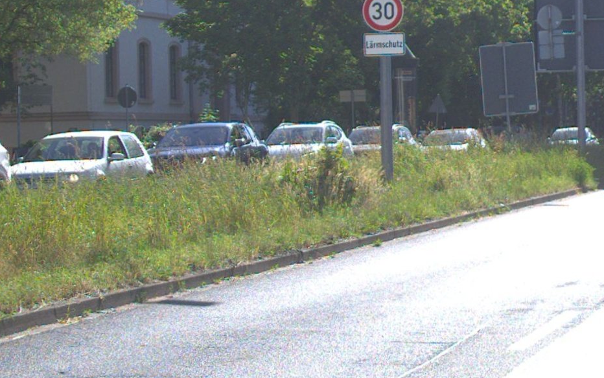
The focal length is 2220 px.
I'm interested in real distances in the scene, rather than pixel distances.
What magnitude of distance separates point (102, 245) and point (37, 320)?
3.12 metres

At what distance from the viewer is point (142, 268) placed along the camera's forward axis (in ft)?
61.6

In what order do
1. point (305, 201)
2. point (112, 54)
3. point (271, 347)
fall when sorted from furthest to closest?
point (112, 54), point (305, 201), point (271, 347)

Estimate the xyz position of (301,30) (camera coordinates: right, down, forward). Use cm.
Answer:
(-4, -504, 7109)

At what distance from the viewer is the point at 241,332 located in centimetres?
1593

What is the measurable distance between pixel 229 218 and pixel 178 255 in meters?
2.62

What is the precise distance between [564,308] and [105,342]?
4.32 meters

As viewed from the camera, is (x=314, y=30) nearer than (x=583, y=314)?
No

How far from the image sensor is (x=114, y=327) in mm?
16288

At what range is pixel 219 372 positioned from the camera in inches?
534

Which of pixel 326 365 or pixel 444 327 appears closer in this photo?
pixel 326 365

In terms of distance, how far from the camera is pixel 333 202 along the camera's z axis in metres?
27.3

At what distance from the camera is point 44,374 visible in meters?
13.5

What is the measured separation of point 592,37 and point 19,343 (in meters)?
45.2

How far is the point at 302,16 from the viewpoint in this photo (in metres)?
71.1

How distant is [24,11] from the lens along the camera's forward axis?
60.9m

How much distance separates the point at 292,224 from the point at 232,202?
781 mm

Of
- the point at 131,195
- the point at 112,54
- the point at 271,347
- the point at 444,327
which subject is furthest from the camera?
the point at 112,54

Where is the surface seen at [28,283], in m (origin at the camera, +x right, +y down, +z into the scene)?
(-2.04, 0.70, 16.71)

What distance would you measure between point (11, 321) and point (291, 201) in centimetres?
981

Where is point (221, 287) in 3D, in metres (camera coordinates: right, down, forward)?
(-0.72, 0.88, 19.99)

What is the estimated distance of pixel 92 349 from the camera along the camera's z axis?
1487 centimetres

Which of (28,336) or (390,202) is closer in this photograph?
(28,336)
